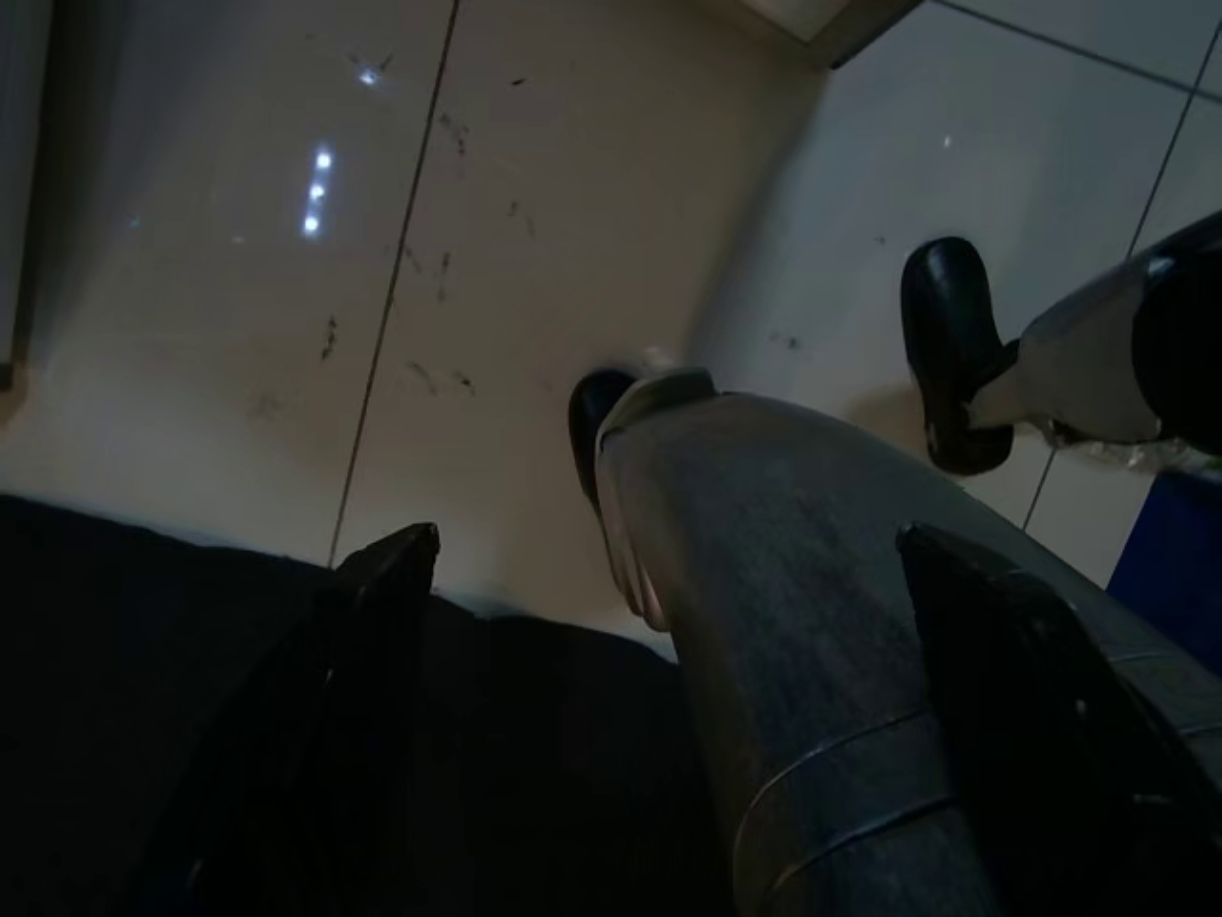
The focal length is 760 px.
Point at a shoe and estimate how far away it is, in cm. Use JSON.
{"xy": [951, 342], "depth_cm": 58.7}
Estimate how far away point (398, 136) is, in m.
0.558
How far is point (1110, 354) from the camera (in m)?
0.350
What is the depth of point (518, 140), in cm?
56.5
